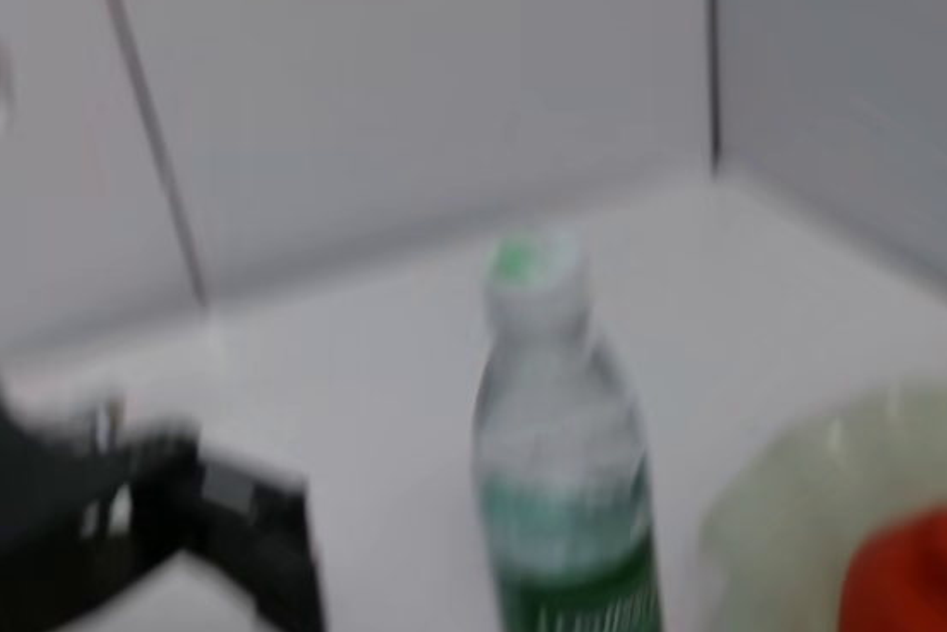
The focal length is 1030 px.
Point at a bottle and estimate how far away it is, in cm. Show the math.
Pixel: (564, 526)
Edge pixels: (472, 470), (648, 455)
Size in pixels = √((648 − 472)² + (470 − 455)²) = 177 px
Real size ≈ 6.0 cm
Depth = focal length × real size / size in pixels = 1030 × 6.0 / 177 = 34.9 cm
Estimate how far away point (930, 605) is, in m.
0.351
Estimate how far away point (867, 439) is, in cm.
44.0
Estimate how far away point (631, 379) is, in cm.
59.9
